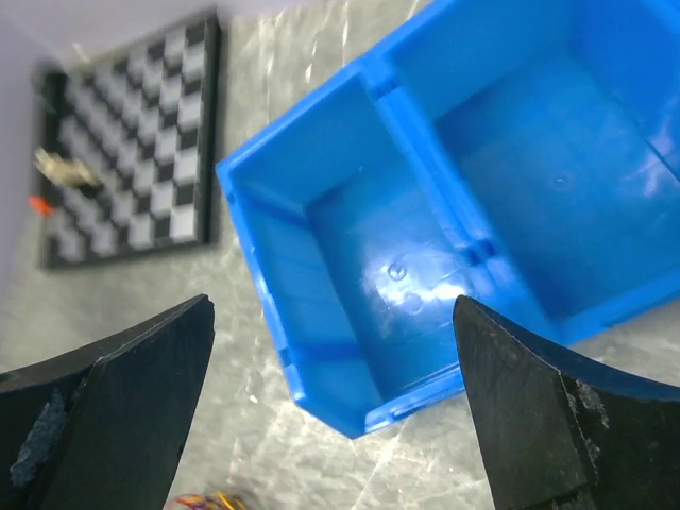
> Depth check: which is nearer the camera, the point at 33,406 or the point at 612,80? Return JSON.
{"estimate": "point at 33,406"}
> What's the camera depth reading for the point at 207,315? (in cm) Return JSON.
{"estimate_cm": 14.2}
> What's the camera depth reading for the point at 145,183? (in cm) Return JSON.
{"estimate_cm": 52.4}
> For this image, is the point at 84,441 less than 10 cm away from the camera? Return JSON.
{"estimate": true}
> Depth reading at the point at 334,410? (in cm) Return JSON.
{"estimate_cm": 29.5}
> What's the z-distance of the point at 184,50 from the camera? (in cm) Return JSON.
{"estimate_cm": 54.0}
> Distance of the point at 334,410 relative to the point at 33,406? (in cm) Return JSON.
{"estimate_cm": 24.9}
